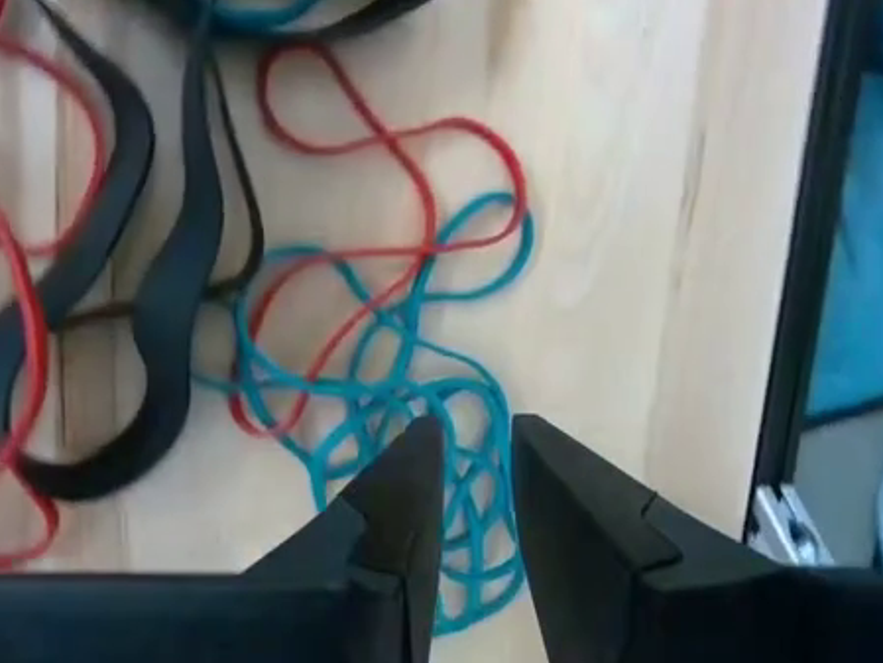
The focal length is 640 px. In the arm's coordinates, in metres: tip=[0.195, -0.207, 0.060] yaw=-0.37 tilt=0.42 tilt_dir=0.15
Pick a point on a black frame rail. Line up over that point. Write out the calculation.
Black frame rail: pixel (805, 254)
Where the gripper would land: (368, 371)
Offset right in the picture ≈ 0.164 m
Offset up in the picture ≈ 0.030 m
Picture right, in the arm's axes = (cos(yaw), sin(yaw)) = (cos(-0.37), sin(-0.37)) = (0.932, -0.362)
Picture up, in the arm's axes = (-sin(yaw), cos(yaw)) = (0.362, 0.932)
Move = offset right · picture right + offset up · picture up = 0.164 · (0.932, -0.362) + 0.030 · (0.362, 0.932) = (0.164, -0.031) m
Goal = tip + move = (0.195, -0.207) + (0.164, -0.031) = (0.359, -0.238) m
Length of the move = √(0.164² + (-0.031)²) = 0.167 m
Already lined up (within 0.02 m)? 0.167 ≥ 0.02, so no
